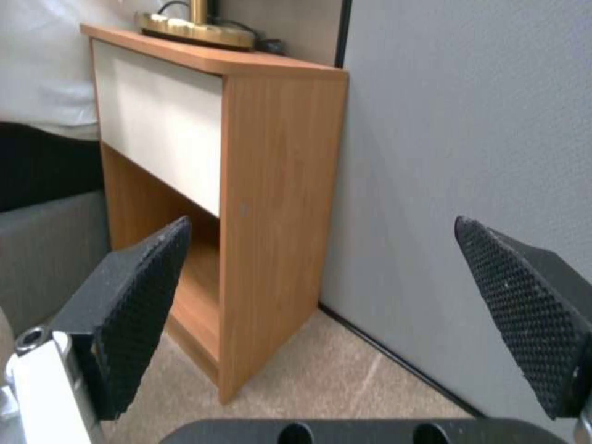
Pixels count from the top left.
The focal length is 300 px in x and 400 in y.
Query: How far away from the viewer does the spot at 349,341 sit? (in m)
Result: Seen from the camera, the spot at 349,341 lies at a depth of 0.704 m.
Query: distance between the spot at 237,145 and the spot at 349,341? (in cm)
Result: Measured in 3D, the distance from the spot at 237,145 to the spot at 349,341 is 47.2 cm.
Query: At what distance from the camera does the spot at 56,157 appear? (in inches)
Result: The camera is separated from the spot at 56,157 by 22.5 in.
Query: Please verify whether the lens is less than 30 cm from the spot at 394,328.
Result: Nope
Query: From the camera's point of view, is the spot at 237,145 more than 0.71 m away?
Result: Nope
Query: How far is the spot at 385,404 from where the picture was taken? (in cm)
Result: The estimated depth of the spot at 385,404 from the camera is 59.2 cm.
